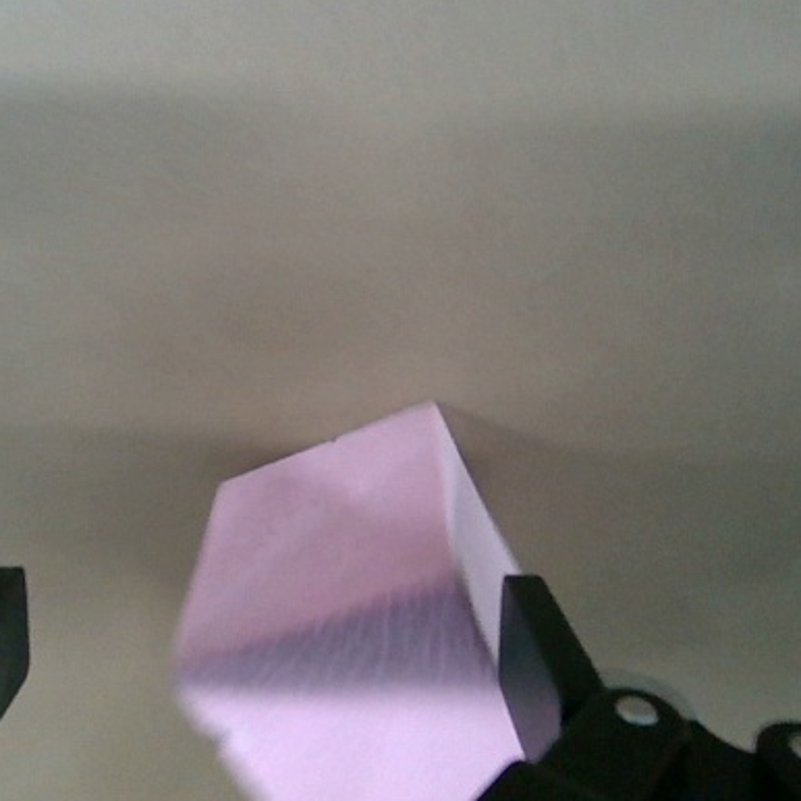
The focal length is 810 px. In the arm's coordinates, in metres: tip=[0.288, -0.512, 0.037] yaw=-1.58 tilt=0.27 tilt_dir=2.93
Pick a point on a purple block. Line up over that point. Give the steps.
Purple block: at (339, 636)
Spot straight below the gripper: (265, 616)
Gap right in the picture ≈ 0.015 m
Gap up in the picture ≈ 0.008 m (as if seen from straight overhead; perspective puts the point's pixel below the landing spot)
Picture right, in the arm's axes = (cos(yaw), sin(yaw)) = (cos(-1.58), sin(-1.58)) = (-0.009, -1.000)
Picture up, in the arm's axes = (-sin(yaw), cos(yaw)) = (1.000, -0.009)
Move = gap right × picture right + gap up × picture up = 0.015 × (-0.009, -1.000) + 0.008 × (1.000, -0.009) = (0.008, -0.015) m
Goal = tip + move = (0.288, -0.512) + (0.008, -0.015) = (0.296, -0.527) m
Length of the move = √(0.008² + (-0.015)²) = 0.017 m
Lined up to begin with (within 0.02 m)? 0.017 < 0.02, so yes
